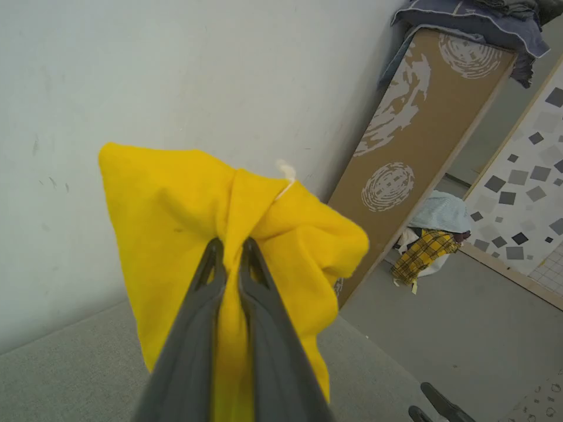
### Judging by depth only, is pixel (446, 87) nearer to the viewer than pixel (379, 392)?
No.

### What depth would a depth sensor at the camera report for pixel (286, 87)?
26.0 inches.

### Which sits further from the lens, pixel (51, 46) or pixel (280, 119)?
Pixel (280, 119).

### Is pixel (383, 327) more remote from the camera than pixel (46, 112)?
Yes.

